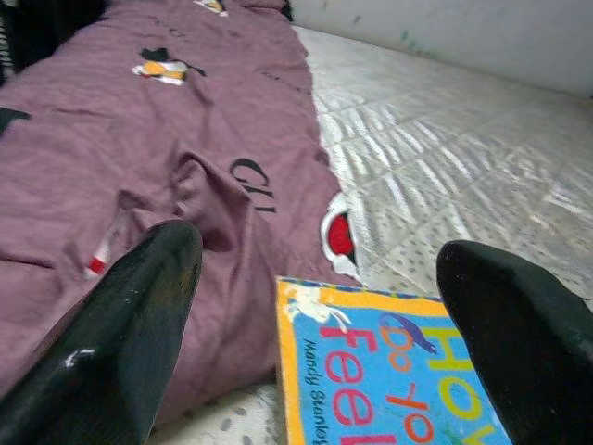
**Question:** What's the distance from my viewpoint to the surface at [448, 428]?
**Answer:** About 24.4 cm from the camera.

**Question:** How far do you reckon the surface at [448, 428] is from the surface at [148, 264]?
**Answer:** The distance is about 24.8 cm.

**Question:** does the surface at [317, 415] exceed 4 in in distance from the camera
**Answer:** Yes

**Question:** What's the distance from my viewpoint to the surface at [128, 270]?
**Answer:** 7.0 cm or so.

